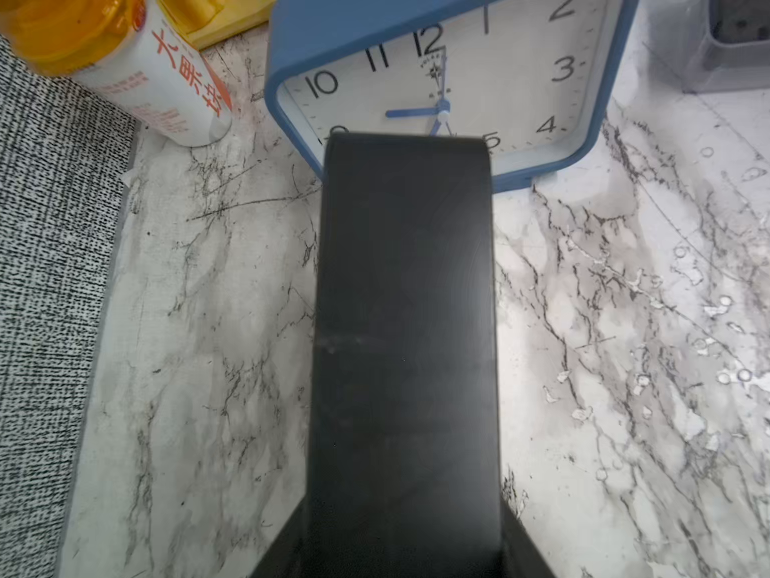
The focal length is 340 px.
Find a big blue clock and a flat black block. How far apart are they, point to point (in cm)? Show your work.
Big blue clock: pixel (450, 77), depth: about 13.9 cm
Flat black block: pixel (403, 338), depth: about 7.0 cm
Offset across the image: about 9.7 cm
Depth offset = 13.9 - 7.0 = 6.9 cm
Total distance = sqrt(offset across the image^2 + depth offset^2) = sqrt(9.7^2 + 6.9^2) = 11.9 cm
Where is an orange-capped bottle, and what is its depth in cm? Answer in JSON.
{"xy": [128, 58], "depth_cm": 20.3}
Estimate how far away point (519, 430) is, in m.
0.175
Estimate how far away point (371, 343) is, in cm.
7.0
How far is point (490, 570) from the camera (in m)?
0.064
